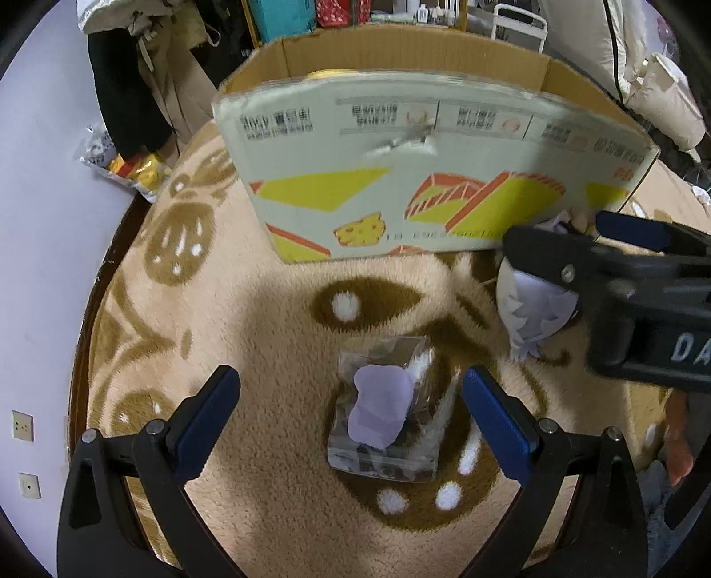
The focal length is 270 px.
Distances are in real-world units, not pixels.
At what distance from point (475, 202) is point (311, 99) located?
0.299ft

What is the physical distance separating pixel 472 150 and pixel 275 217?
9.5cm

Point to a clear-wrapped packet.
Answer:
(382, 409)

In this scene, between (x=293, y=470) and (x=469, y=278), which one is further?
(x=469, y=278)

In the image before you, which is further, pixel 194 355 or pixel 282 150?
pixel 194 355

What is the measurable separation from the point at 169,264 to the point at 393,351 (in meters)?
0.199

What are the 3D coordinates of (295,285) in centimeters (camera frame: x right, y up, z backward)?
(-3.5, 0.3, -16.6)

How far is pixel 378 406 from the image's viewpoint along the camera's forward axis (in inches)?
4.84

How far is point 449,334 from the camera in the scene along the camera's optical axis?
0.479ft

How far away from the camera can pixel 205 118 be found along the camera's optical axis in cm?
69.0

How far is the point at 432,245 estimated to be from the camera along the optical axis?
15.5 centimetres

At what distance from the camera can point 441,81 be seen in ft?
0.218

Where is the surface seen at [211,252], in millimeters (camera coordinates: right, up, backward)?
(-111, 29, -197)

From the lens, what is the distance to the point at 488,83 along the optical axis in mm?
64

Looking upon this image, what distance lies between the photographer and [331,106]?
7.7cm

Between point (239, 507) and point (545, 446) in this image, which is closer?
point (545, 446)

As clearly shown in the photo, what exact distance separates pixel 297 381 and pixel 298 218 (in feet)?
0.285

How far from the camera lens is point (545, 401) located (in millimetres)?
128
